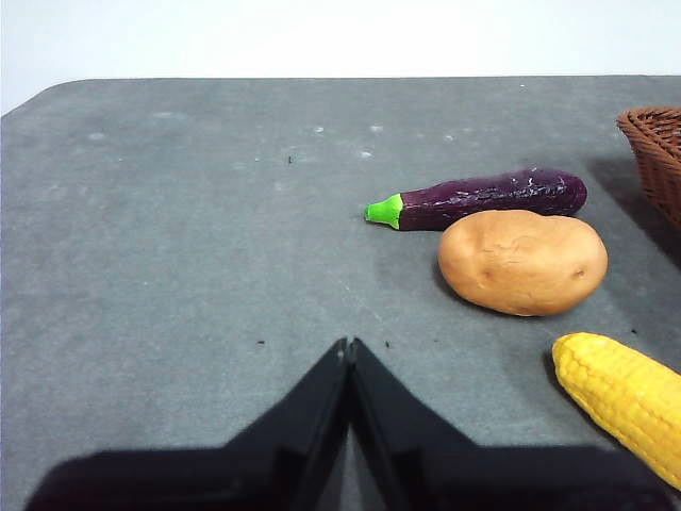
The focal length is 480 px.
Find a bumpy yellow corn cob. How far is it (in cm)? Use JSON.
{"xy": [630, 393], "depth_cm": 21.2}
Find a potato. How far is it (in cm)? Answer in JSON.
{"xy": [514, 261], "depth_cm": 26.4}
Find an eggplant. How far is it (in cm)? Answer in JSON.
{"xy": [540, 191], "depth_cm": 36.0}
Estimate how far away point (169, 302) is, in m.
0.30
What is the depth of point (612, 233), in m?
0.37
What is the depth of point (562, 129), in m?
0.55
